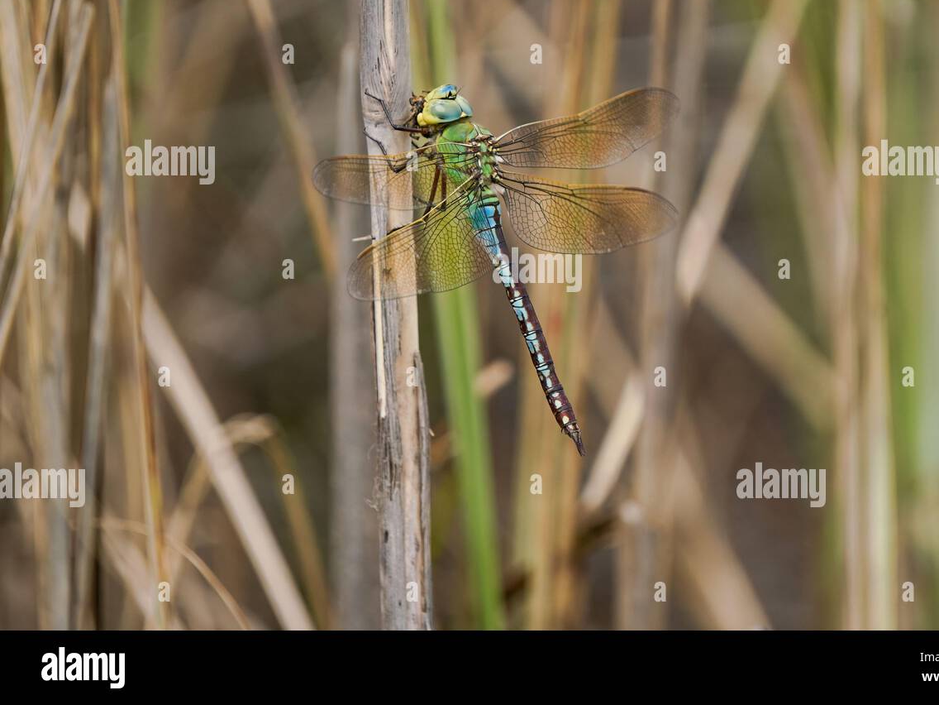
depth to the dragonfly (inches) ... 9.6
